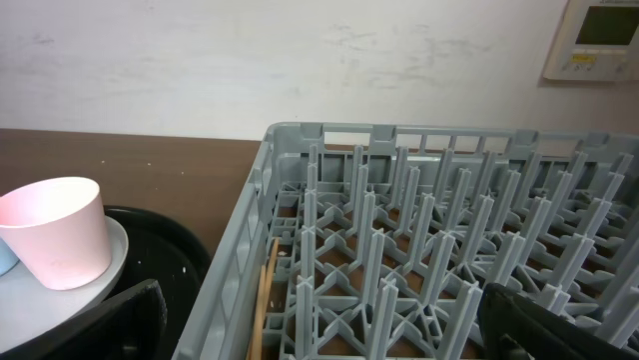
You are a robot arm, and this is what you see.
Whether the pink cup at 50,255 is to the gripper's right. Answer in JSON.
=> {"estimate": false}
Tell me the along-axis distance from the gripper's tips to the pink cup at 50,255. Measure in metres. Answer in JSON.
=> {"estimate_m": 0.141}
